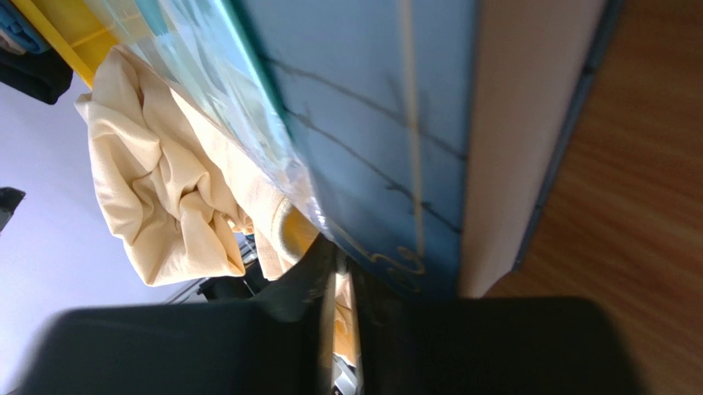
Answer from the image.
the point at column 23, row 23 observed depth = 28 centimeters
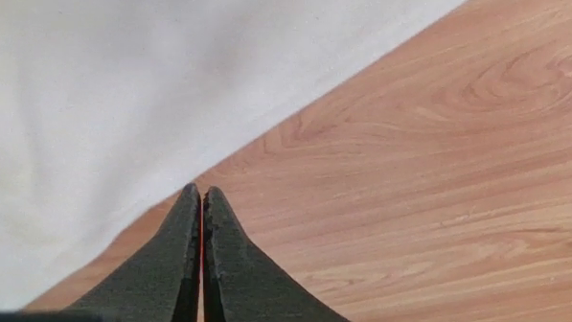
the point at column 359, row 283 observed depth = 28 centimeters
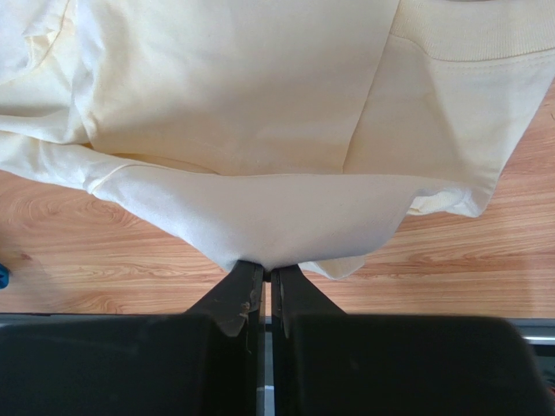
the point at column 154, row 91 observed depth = 25 centimeters
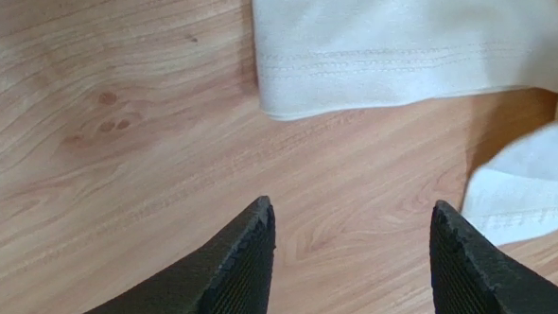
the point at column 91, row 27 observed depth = 20 centimeters
